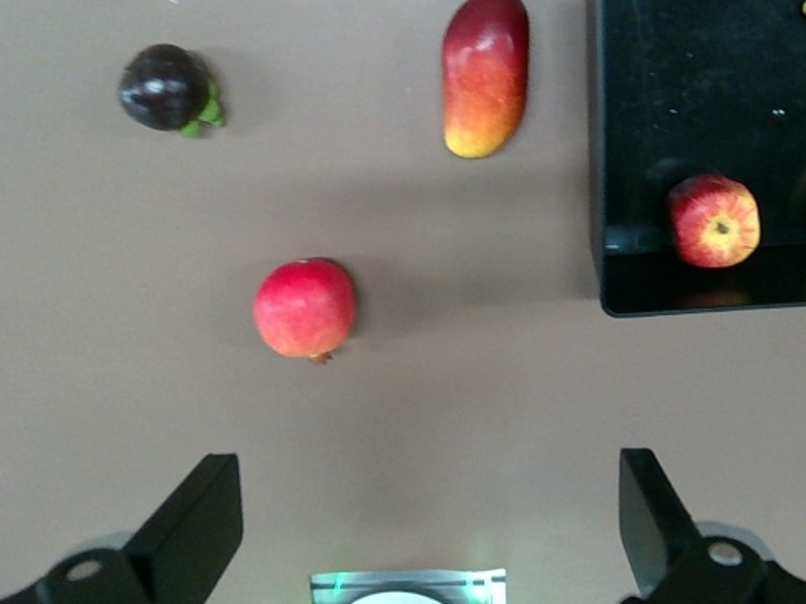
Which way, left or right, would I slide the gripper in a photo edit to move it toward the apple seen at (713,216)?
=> right
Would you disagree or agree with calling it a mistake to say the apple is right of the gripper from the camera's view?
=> disagree
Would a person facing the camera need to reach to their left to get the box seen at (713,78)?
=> yes
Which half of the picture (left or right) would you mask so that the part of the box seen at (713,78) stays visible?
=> left
